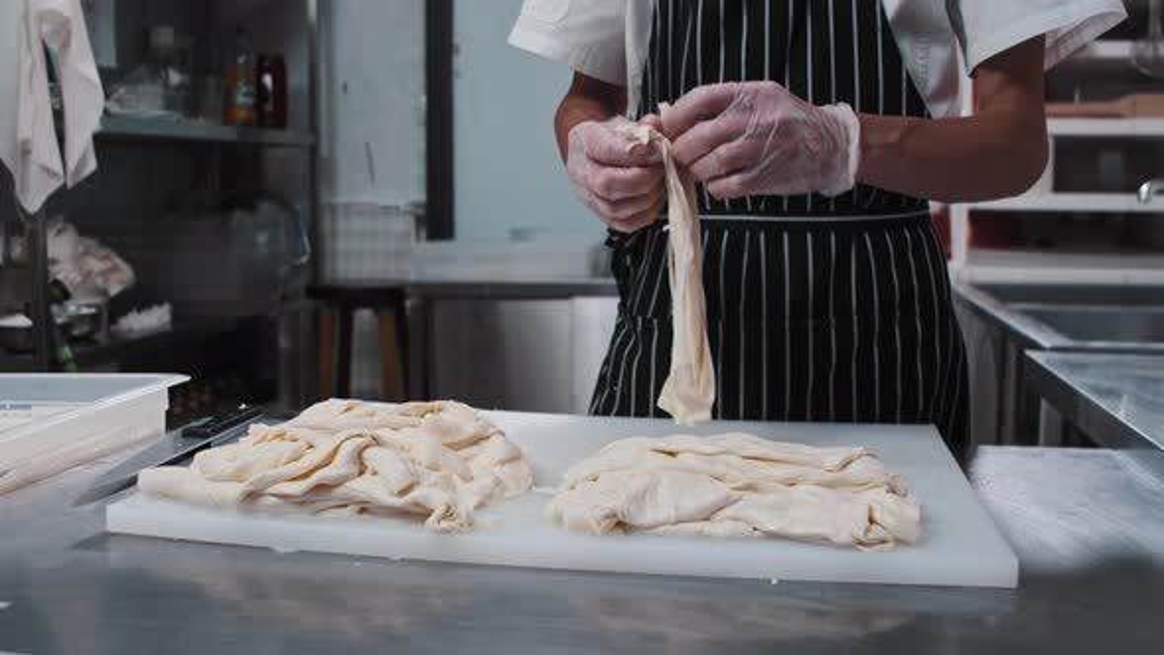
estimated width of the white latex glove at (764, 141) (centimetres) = 9
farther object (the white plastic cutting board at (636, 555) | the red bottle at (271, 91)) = red bottle
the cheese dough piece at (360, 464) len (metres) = 0.30
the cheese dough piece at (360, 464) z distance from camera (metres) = 1.46
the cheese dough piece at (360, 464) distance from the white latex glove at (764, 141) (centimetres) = 43
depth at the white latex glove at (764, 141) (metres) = 1.56
